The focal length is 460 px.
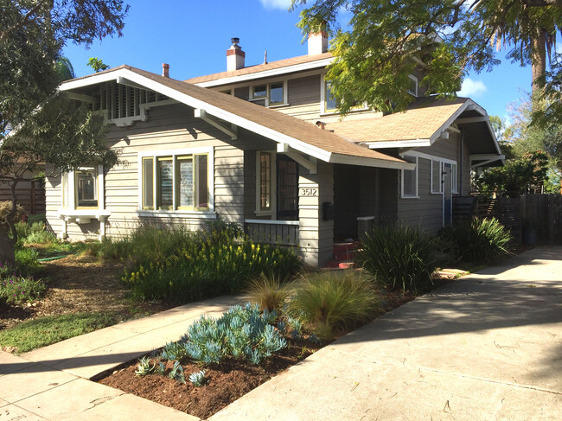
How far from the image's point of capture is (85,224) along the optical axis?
1331 centimetres

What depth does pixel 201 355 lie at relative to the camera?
413cm

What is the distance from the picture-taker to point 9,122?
7547 millimetres

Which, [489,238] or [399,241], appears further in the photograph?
[489,238]

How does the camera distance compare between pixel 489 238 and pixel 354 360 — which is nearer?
pixel 354 360

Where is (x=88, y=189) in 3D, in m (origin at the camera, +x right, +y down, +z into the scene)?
(-5.66, -0.61, 13.41)

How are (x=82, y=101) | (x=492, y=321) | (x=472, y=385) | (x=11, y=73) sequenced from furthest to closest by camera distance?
(x=82, y=101)
(x=11, y=73)
(x=492, y=321)
(x=472, y=385)

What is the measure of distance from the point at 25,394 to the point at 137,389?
90cm

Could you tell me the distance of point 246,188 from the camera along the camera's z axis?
1055cm

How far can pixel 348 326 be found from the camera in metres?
5.54

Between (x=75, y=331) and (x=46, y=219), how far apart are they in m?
10.2

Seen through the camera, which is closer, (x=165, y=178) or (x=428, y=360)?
(x=428, y=360)

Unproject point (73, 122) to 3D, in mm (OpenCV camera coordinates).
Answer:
(-3674, -1558, 8055)

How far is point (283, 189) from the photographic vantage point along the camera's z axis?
12.0 m

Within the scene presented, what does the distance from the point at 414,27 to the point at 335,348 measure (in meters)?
5.79

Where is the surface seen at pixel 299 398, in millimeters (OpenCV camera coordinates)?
(150, 1514, 3680)

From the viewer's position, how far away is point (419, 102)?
1409 cm

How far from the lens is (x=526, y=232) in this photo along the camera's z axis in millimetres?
15148

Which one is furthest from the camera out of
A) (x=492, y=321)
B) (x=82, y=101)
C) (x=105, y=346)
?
(x=82, y=101)

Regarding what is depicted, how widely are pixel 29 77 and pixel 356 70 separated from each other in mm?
5681

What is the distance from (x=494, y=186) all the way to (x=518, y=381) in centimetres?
1616

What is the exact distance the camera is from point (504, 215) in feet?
48.2

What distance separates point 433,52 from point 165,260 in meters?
6.50
